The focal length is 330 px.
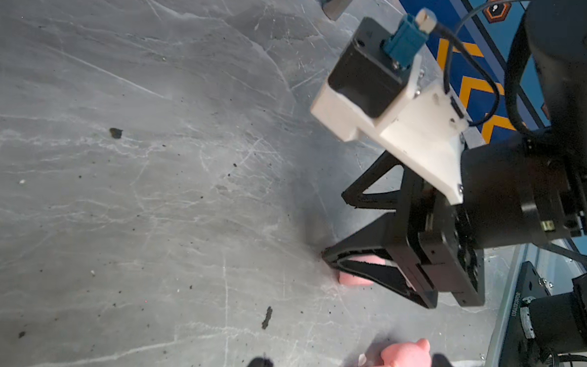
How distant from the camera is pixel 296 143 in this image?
0.966 feet

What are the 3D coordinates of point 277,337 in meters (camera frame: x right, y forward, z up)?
(-0.008, 0.219, -0.093)

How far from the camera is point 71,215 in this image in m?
0.191

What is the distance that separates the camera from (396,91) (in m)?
0.144

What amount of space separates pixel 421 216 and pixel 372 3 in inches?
16.67

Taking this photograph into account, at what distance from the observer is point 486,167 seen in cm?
16.8

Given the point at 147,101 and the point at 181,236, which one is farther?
the point at 147,101

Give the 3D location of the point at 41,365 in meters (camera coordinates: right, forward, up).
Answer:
(-0.105, 0.163, -0.073)

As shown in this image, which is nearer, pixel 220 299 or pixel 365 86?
pixel 365 86

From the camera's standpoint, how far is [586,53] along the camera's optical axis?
8.8 cm

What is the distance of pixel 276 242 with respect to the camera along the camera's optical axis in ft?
0.808

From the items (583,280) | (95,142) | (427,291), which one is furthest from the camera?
(583,280)

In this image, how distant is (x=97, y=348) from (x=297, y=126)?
200 millimetres

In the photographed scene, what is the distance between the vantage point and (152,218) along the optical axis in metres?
0.210

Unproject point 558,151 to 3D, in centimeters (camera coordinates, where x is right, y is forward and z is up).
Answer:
(13.3, 14.7, 1.5)

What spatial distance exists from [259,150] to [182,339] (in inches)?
5.25

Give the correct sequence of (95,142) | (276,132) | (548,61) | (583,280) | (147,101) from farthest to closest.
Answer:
(583,280), (276,132), (147,101), (95,142), (548,61)

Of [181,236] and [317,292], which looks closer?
[181,236]

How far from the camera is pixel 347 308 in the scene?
0.840 ft

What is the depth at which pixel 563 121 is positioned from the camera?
112 millimetres

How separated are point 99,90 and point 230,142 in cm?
8.2

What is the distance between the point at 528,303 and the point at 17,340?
0.474 metres

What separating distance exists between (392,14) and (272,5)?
259 millimetres
